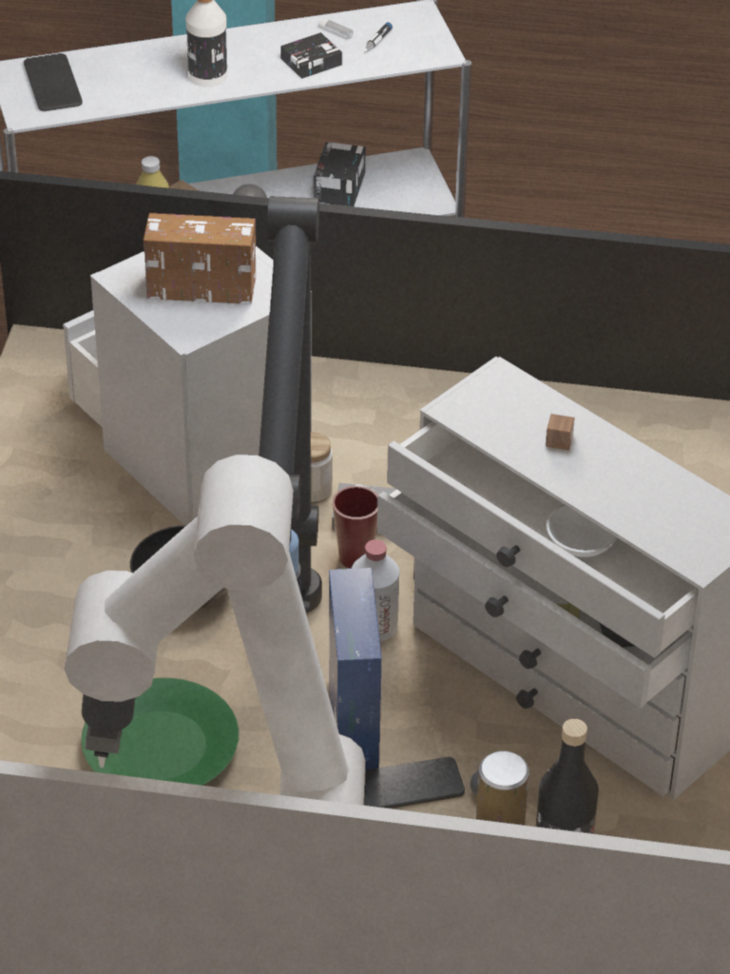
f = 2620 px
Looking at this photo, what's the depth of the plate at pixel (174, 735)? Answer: 3.64 m
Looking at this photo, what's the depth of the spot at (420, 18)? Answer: 4.62 m
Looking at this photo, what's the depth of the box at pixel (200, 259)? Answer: 3.74 m
